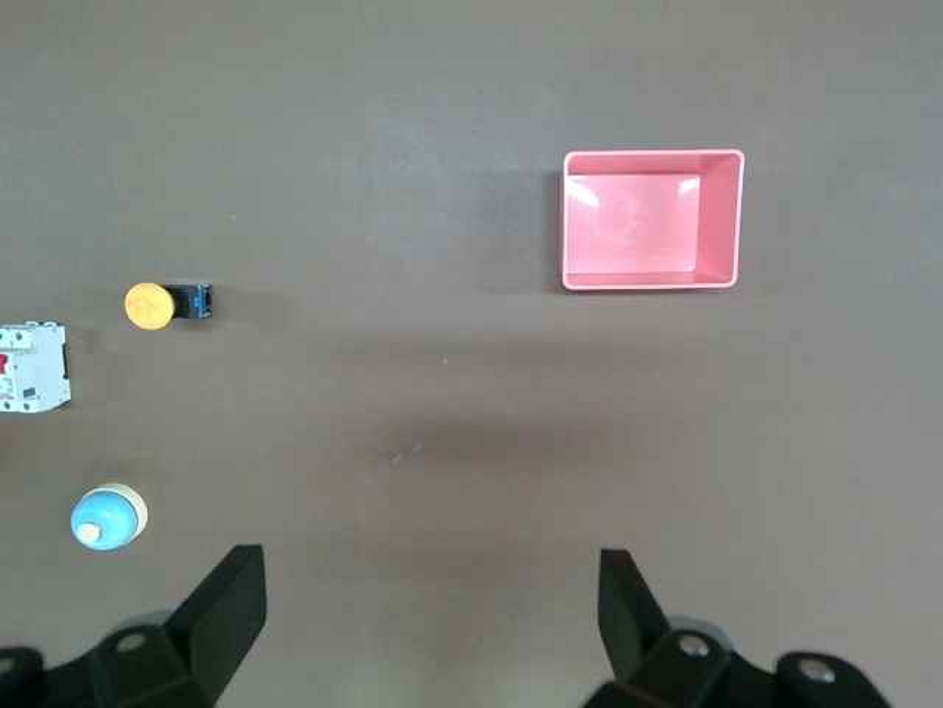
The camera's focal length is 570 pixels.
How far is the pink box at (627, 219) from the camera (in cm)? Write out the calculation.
Real size: about 15.1 cm
Edges: (562, 219), (740, 219)
Apparent size = 740 - 562 = 178 px
Distance = focal length * real size / apparent size = 570 * 15.1 / 178 = 48.4 cm
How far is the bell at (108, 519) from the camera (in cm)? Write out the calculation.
Real size: about 6.2 cm
Edges: (94, 490), (122, 546)
Apparent size = sqrt((122 - 94)^2 + (546 - 490)^2) = 63 px
Distance = focal length * real size / apparent size = 570 * 6.2 / 63 = 56.1 cm
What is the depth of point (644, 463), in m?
0.573
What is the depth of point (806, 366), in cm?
55.5
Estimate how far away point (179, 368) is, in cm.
55.5
